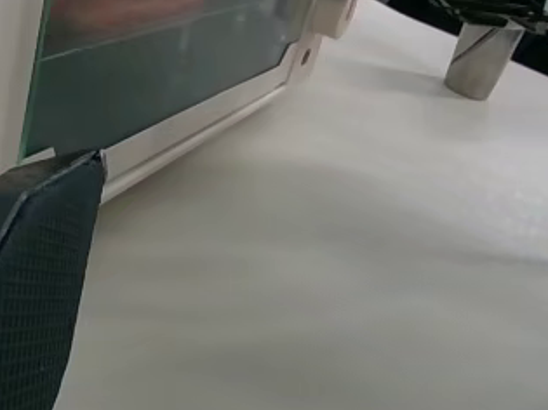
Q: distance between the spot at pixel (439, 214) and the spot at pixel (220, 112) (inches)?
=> 5.6 in
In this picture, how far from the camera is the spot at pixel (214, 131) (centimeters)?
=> 37.1 cm
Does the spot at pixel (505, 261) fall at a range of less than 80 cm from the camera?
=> Yes
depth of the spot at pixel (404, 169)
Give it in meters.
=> 0.442 m
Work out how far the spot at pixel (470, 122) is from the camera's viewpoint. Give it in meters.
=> 0.558 m
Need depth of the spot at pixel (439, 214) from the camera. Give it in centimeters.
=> 40.5 cm
